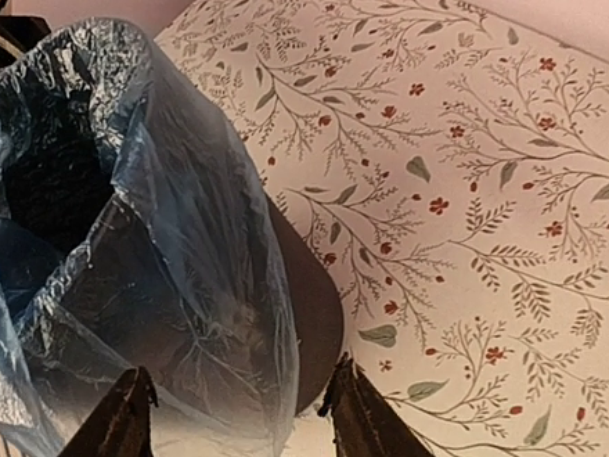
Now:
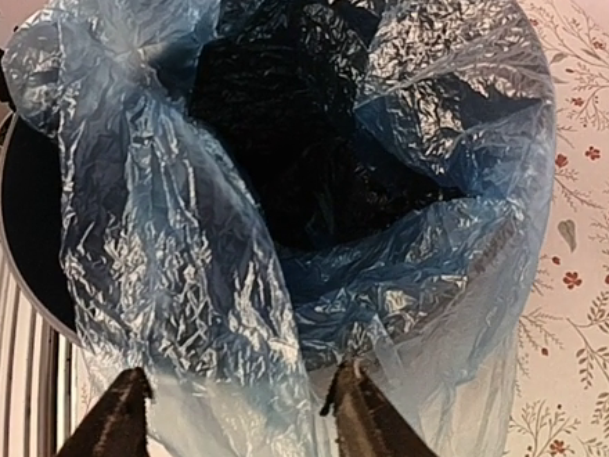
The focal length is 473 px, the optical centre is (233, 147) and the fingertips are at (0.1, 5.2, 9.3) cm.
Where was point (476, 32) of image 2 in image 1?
[132, 72]
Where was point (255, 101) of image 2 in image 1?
[75, 193]
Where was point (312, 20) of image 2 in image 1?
[76, 112]
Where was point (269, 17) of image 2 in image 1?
[48, 124]
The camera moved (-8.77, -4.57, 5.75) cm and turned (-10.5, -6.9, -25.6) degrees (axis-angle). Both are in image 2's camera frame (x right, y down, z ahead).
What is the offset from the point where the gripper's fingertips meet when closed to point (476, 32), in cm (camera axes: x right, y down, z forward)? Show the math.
In image 1: (132, 72)
Lens distortion: too large to triangulate
Estimated depth: about 15.8 cm
Right of the camera: about 9.1 cm
Down from the camera: about -4.3 cm
Offset = (right, down, depth) - fingertips = (9.1, -4.3, 15.8) - (0.1, 5.2, 9.3) = (9.0, -9.5, 6.5) cm
If I closed now, would that point be between the fingertips? no
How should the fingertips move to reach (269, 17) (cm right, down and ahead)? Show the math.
In image 1: (48, 124)
Lens distortion: too large to triangulate
Estimated depth: about 27.2 cm
Right of the camera: about 2.1 cm
Down from the camera: about -7.7 cm
Offset = (right, down, depth) - fingertips = (2.1, -7.7, 27.2) - (0.1, 5.2, 9.3) = (2.0, -12.9, 17.9) cm
If I closed now, would that point be between the fingertips? no
